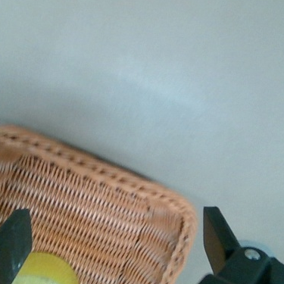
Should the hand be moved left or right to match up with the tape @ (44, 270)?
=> Left, as far as I can tell.
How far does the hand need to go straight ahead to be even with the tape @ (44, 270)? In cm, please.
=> About 14.4 centimeters along the axis.
